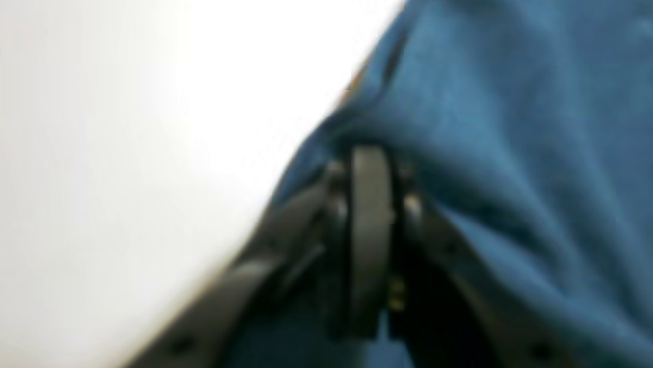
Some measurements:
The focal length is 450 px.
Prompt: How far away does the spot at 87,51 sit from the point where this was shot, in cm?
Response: 10.4 cm

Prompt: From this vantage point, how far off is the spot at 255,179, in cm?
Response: 11.1 cm

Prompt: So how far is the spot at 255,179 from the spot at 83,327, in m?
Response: 0.049 m

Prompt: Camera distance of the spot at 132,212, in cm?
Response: 10.3 cm

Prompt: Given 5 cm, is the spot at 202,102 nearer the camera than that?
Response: no

